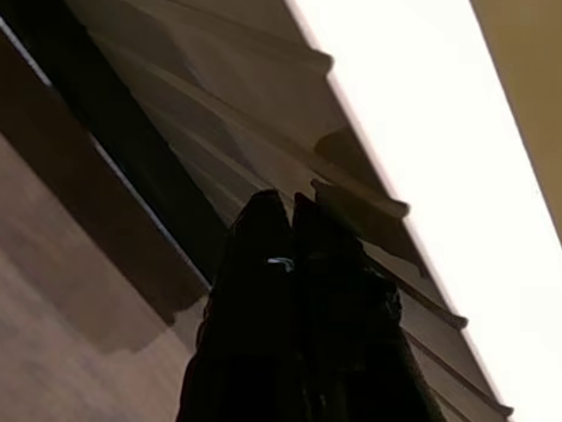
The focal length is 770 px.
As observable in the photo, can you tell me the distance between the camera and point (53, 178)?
0.511 m

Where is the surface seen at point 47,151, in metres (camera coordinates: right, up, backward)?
(-0.155, 0.039, -0.503)

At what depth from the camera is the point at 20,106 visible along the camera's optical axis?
0.486 metres

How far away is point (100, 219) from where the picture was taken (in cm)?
53.6

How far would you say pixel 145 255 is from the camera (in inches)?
22.08

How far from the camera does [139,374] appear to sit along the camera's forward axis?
0.592m

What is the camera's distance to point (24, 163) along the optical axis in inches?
19.61

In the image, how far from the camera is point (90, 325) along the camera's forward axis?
1.829ft

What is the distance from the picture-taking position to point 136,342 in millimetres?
580

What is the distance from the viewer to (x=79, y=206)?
0.525 meters
